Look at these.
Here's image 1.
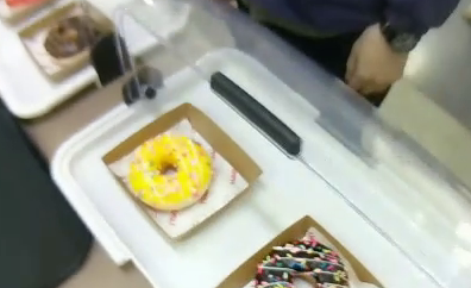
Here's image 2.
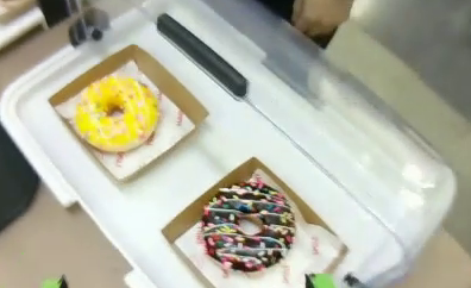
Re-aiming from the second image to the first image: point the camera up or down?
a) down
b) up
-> b)
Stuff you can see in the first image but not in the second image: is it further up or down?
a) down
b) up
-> b)
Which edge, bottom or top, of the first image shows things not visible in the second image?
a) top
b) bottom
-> a)
